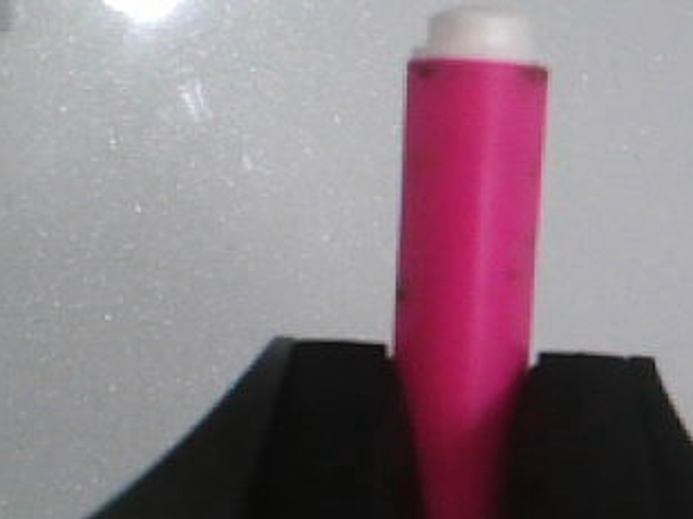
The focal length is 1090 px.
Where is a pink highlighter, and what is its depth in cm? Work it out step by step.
Pixel: (475, 121)
Endpoints: (402, 386), (518, 393)
Apparent size = sqrt((518 - 402)^2 + (393 - 386)^2) = 116 px
True size ≈ 1.2 cm
Depth = focal length * true size / apparent size = 1090 * 1.2 / 116 = 11.3 cm
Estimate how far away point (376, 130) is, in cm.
24.3
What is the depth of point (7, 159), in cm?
23.8
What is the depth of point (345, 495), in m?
0.090
